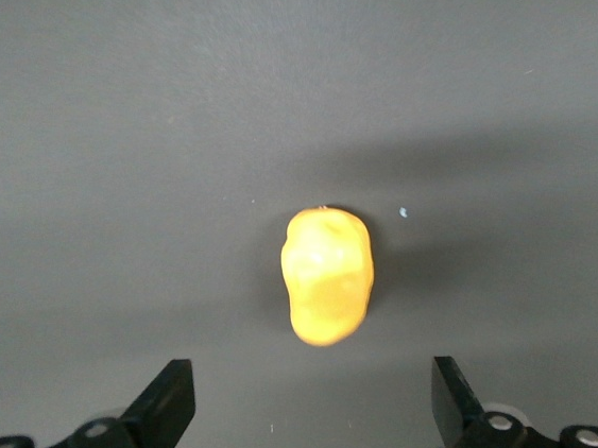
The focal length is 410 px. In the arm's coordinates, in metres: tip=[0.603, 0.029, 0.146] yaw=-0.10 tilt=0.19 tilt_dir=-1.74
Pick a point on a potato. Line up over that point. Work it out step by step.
Potato: pixel (327, 276)
Where the gripper would land: (324, 291)
Gap right in the image ≈ 0.002 m
Gap up in the image ≈ 0.009 m
Image right, in the arm's axes = (cos(yaw), sin(yaw)) = (cos(-0.10), sin(-0.10)) = (0.995, -0.100)
Image up, in the arm's axes = (-sin(yaw), cos(yaw)) = (0.100, 0.995)
Move = gap right · image right + gap up · image up = 0.002 · (0.995, -0.100) + 0.009 · (0.100, 0.995) = (0.003, 0.009) m
Target = tip + move = (0.603, 0.029) + (0.003, 0.009) = (0.606, 0.038) m
Distance to move = √(0.003² + 0.009²) = 0.009 m
Lined up to begin with (within 0.02 m)? 0.009 < 0.02, so yes
